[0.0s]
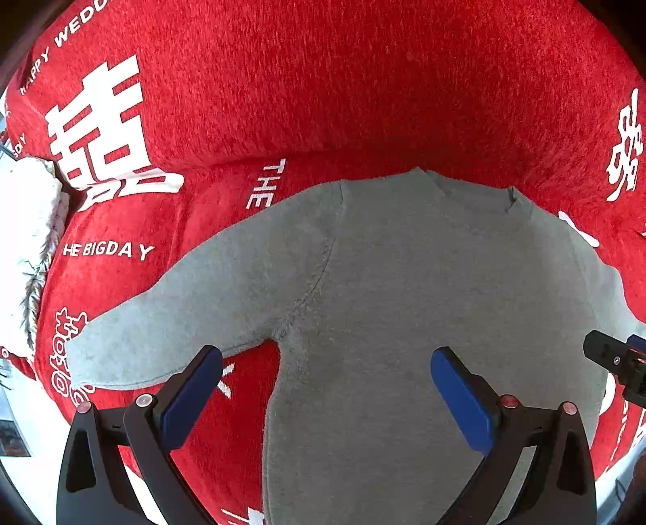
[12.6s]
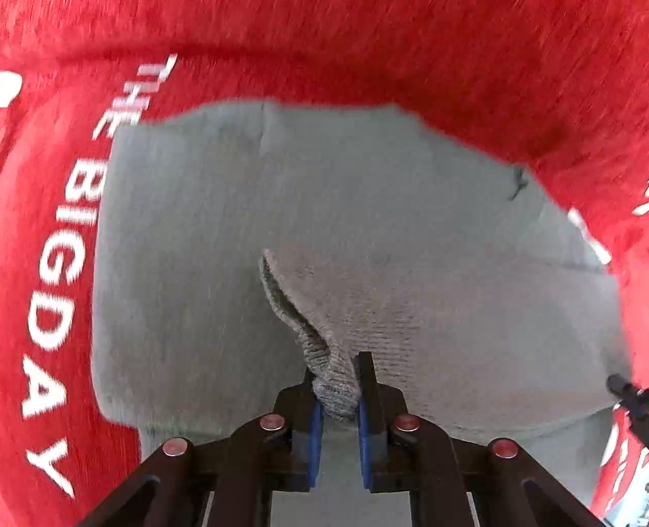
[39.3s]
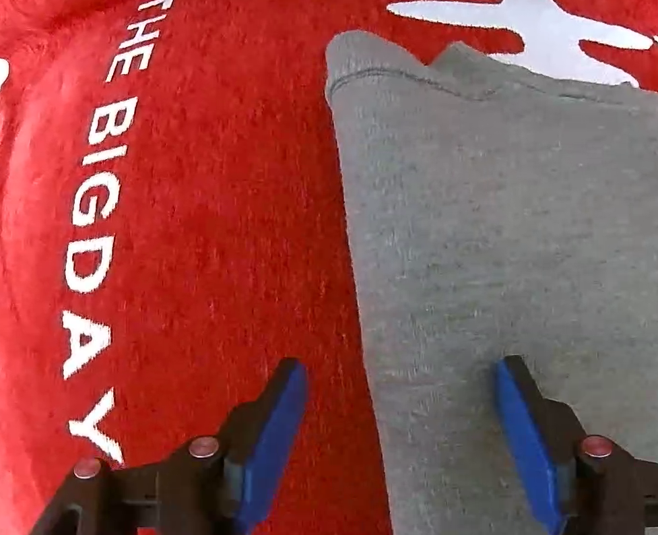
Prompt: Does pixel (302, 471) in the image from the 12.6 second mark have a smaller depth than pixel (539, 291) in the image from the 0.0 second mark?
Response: yes

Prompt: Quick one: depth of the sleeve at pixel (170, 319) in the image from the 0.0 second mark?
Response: approx. 23.8 centimetres

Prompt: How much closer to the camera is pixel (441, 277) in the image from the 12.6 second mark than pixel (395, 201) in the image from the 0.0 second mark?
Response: 8.7 centimetres

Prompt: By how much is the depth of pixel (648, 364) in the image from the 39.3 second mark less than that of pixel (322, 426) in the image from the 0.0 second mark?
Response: 6.9 centimetres

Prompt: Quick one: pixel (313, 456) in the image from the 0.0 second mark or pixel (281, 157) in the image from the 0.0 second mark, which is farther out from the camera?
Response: pixel (281, 157) in the image from the 0.0 second mark

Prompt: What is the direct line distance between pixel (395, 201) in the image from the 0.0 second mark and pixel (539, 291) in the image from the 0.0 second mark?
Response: approx. 19.6 centimetres

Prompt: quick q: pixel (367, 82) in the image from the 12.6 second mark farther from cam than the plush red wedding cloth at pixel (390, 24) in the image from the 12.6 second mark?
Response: yes

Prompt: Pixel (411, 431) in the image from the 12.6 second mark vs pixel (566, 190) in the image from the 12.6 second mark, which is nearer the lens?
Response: pixel (411, 431) in the image from the 12.6 second mark

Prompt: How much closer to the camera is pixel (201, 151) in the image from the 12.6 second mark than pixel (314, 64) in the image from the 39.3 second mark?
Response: 5.2 centimetres

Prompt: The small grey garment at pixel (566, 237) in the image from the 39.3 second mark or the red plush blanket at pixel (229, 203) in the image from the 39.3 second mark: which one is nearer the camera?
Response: the small grey garment

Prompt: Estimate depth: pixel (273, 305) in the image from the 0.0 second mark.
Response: approx. 21.9 centimetres

